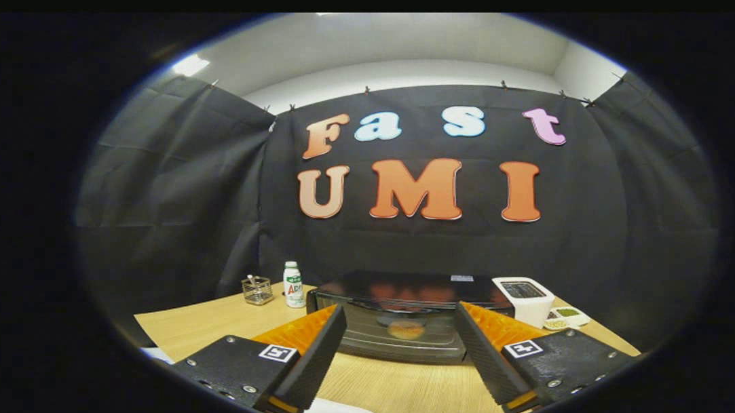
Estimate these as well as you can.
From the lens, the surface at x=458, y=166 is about 76.5 centimetres away.
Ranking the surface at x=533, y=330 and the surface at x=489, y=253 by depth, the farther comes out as the surface at x=489, y=253.
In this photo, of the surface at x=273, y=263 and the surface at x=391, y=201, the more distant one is the surface at x=273, y=263.
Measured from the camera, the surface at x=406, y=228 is 82.5 centimetres away.
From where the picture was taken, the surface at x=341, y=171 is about 95.8 centimetres away.
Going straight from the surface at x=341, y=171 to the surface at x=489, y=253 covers 72.5 centimetres.
